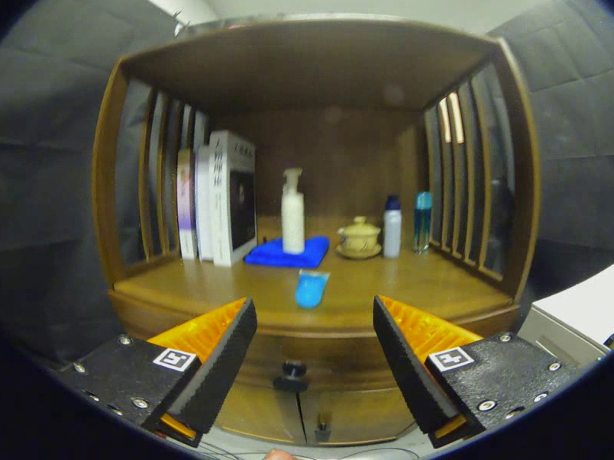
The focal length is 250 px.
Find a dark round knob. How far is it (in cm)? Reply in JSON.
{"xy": [292, 371], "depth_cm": 20.5}
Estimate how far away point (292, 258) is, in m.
0.424
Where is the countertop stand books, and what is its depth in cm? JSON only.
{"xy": [219, 197], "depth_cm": 40.5}
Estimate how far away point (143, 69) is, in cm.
26.1
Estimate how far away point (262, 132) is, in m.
0.571
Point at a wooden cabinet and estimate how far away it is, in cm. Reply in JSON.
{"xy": [315, 338], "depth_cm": 21.1}
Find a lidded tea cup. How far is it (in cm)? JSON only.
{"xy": [360, 237], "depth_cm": 44.4}
